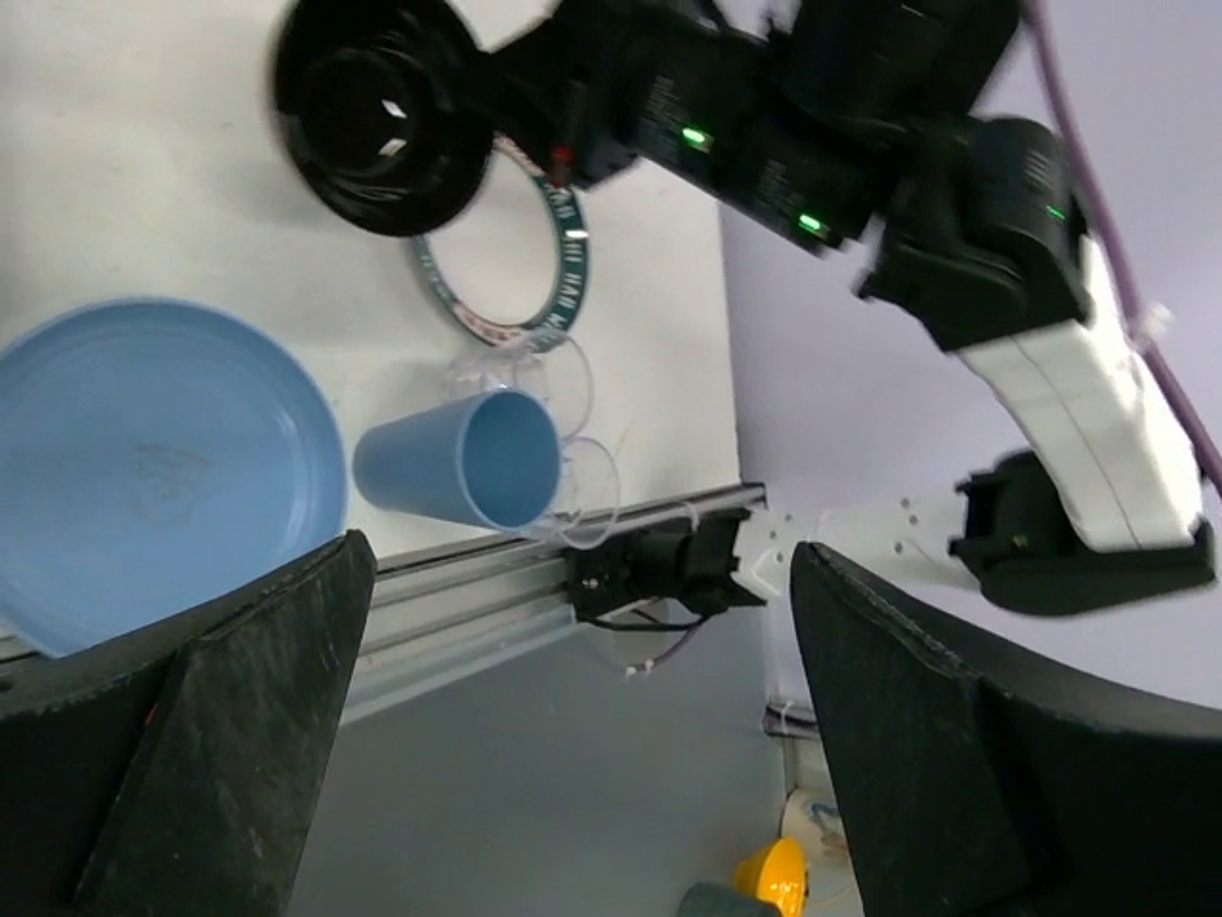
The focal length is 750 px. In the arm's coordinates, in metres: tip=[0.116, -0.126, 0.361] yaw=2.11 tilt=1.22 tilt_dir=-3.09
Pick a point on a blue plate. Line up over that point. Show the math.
Blue plate: pixel (172, 447)
Where the gripper would land: (42, 533)
Offset right in the picture ≈ 0.058 m
Offset up in the picture ≈ 0.049 m
Picture right, in the arm's axes = (cos(yaw), sin(yaw)) = (cos(2.11), sin(2.11)) = (-0.513, 0.858)
Picture up, in the arm's axes = (-sin(yaw), cos(yaw)) = (-0.858, -0.513)
Move = offset right × picture right + offset up × picture up = 0.058 × (-0.513, 0.858) + 0.049 × (-0.858, -0.513) = (-0.072, 0.025) m
Target = tip + move = (0.116, -0.126) + (-0.072, 0.025) = (0.044, -0.101) m
Distance to move = √((-0.072)² + 0.025²) = 0.076 m
Lined up already (within 0.02 m)? 0.076 ≥ 0.02, so no
